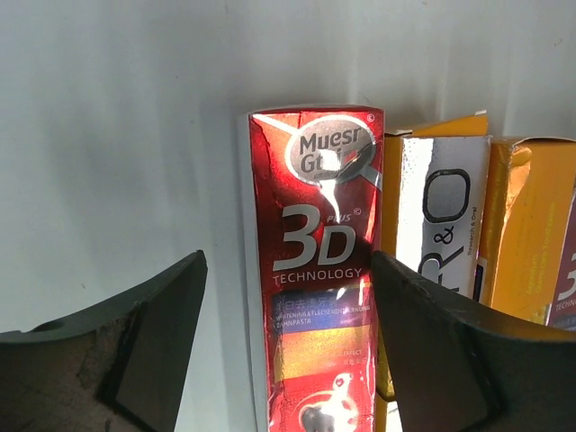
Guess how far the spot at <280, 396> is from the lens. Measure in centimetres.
15.8 cm.
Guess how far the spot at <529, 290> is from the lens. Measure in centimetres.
17.2 cm.
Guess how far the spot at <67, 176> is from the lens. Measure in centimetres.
15.0 cm.
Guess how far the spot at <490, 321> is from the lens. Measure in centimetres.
7.6 cm.
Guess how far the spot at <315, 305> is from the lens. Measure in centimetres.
15.1 cm.
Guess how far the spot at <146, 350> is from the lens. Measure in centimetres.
9.2 cm.
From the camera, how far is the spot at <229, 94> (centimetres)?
15.9 cm.
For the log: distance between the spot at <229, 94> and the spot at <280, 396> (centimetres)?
13.9 cm.
